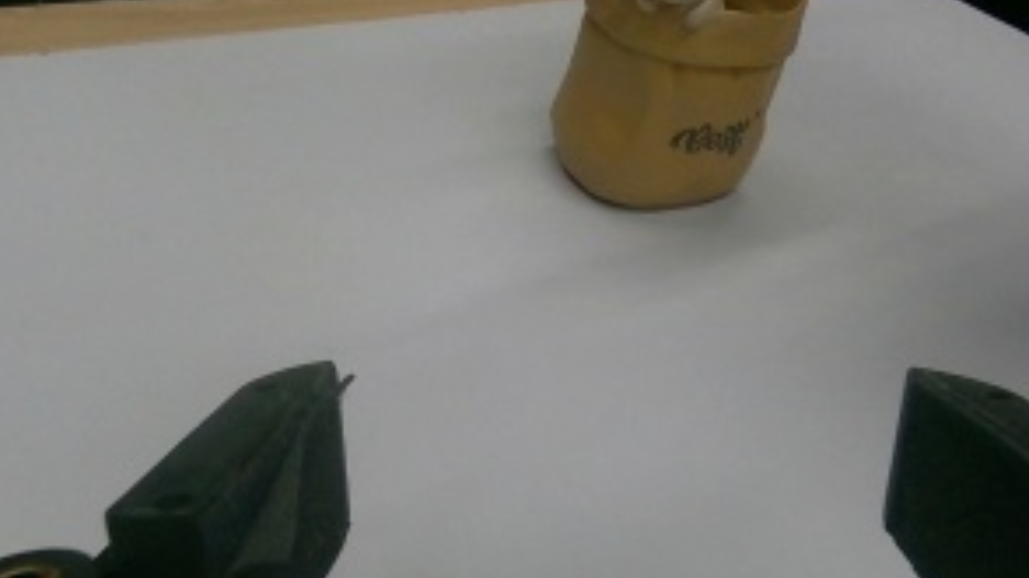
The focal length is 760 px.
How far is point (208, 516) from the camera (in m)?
0.06
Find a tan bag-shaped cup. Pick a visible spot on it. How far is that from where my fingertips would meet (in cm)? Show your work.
Where the fingertips would meet: pixel (611, 418), depth: about 11.2 cm
Tan bag-shaped cup: pixel (670, 85), depth: about 26.5 cm
Forward = object depth - fingertip depth = 26.5 - 11.2 = 15.3 cm
Right of the fingertips: about 3.5 cm
Down from the fingertips: about -10.7 cm
Distance = sqrt(forward^2 + right^2 + down^2) = sqrt(15.3^2 + 3.5^2 + (-10.7)^2) = 19.0 cm
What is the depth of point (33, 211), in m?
0.25
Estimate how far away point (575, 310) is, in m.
0.25
